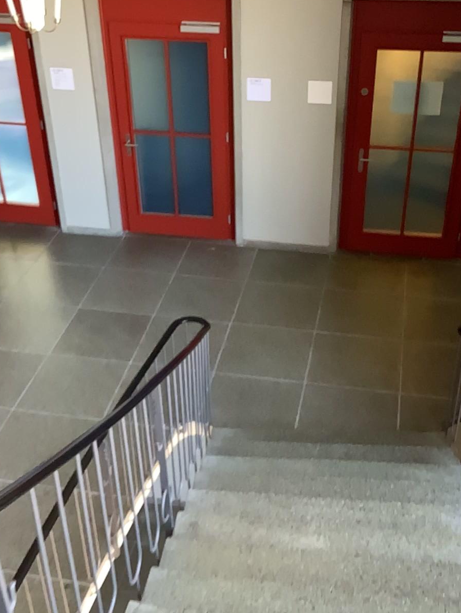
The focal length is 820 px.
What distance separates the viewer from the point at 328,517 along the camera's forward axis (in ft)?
13.6

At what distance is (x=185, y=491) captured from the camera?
426 centimetres

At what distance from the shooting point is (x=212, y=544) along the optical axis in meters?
3.78

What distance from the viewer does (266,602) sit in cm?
328
